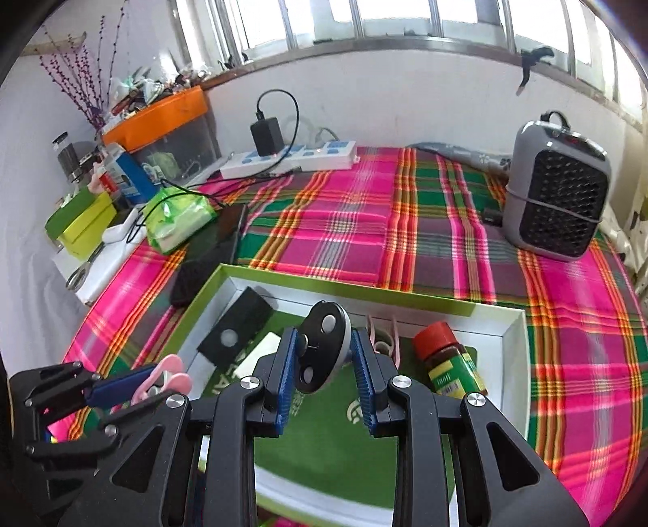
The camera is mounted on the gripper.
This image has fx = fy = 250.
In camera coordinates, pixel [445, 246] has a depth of twenty-two centimetres.
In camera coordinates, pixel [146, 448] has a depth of four centimetres.
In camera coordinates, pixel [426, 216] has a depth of twenty-five centimetres.
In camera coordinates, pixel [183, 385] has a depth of twelve centimetres.
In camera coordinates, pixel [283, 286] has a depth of nineteen centimetres.
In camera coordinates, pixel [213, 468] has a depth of four centimetres.
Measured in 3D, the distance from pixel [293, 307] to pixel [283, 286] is two centimetres.
